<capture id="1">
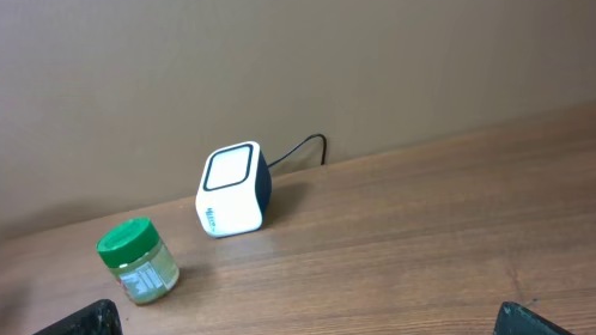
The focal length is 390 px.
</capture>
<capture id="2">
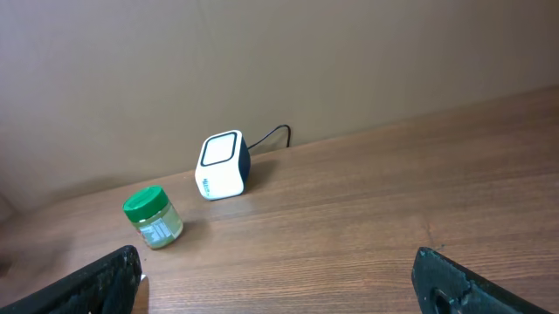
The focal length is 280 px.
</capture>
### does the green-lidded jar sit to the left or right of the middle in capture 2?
left

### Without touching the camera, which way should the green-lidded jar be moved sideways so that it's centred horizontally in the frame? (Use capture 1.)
right

